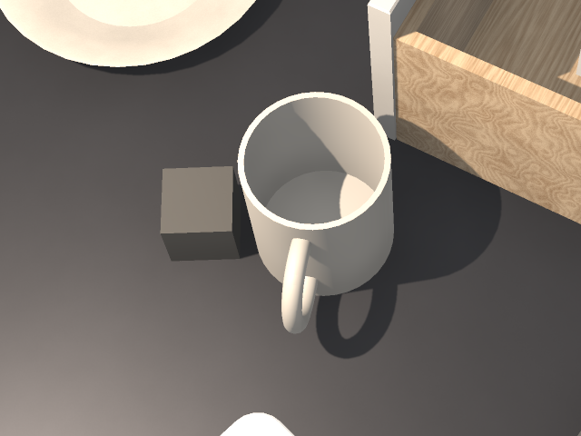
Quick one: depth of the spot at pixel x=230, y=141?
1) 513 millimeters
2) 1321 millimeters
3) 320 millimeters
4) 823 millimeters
4
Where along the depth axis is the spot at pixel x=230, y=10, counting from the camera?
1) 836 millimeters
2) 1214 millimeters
1
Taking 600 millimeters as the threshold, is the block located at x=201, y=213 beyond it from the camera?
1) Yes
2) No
1
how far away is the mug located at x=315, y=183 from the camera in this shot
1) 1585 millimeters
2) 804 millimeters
2
